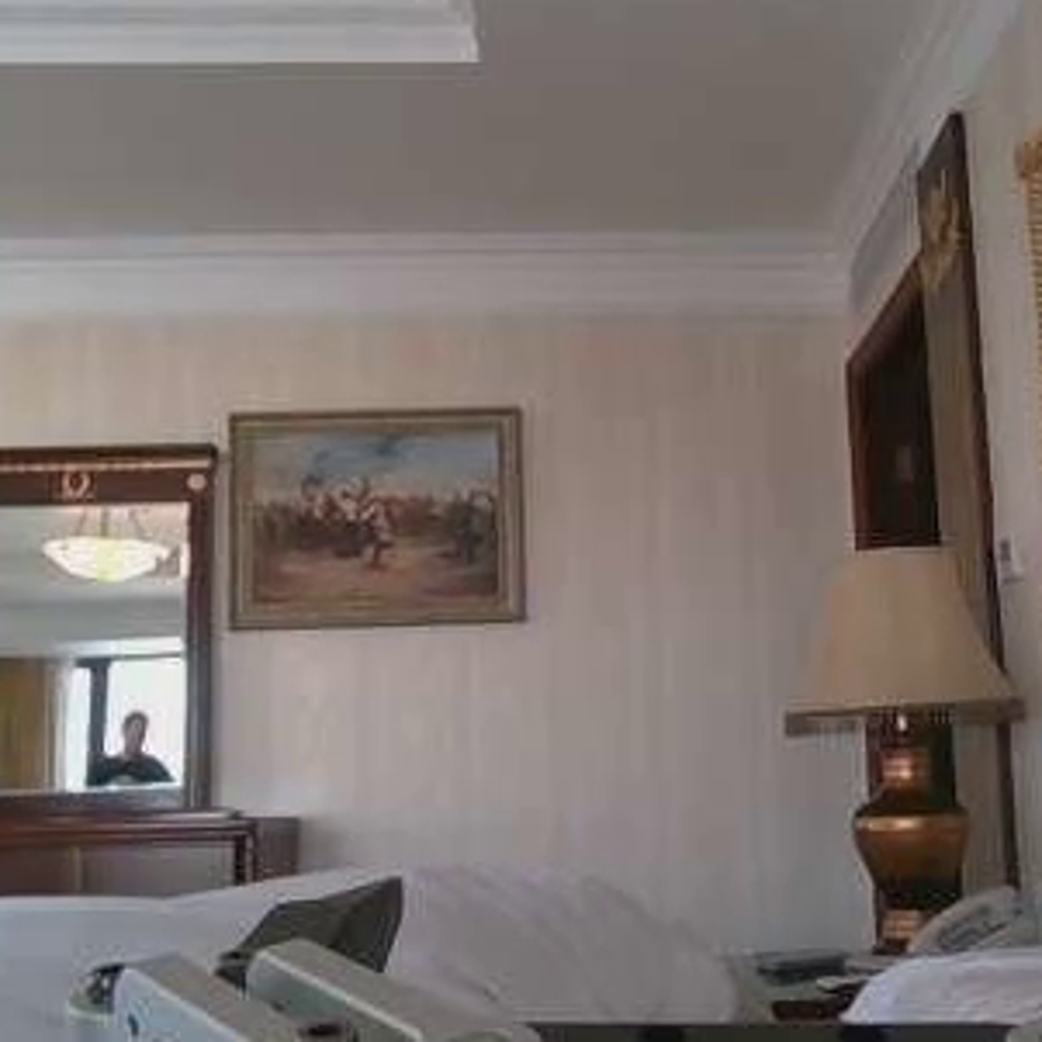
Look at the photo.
(1) The painting width in metres? Format: JSON
Solution: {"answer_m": 0.78}
(2) Depth comparison between the lamp at pixel x=898, y=656 and the painting: which is farther? Format: JSON
Solution: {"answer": "painting"}
